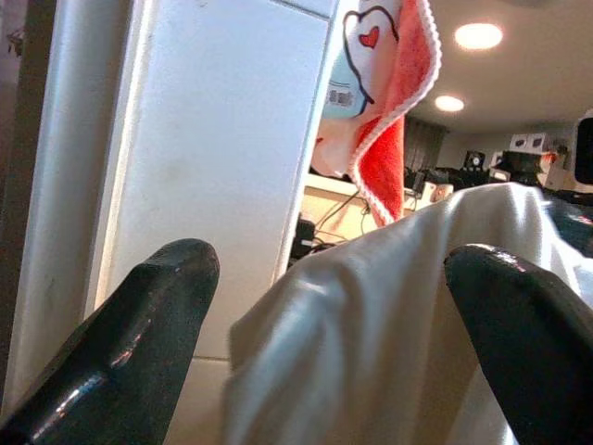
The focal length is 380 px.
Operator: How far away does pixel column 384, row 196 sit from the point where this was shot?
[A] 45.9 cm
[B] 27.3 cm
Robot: A
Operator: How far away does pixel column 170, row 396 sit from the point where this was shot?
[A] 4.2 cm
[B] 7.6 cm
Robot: B
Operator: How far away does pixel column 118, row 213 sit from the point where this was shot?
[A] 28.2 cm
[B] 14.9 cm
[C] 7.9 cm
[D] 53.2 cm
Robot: A
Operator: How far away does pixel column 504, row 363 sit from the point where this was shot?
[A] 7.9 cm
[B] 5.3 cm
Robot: A
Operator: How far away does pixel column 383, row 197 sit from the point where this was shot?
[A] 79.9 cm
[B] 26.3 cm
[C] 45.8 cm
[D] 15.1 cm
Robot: C
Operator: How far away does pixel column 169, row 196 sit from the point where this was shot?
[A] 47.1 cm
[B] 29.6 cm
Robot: B
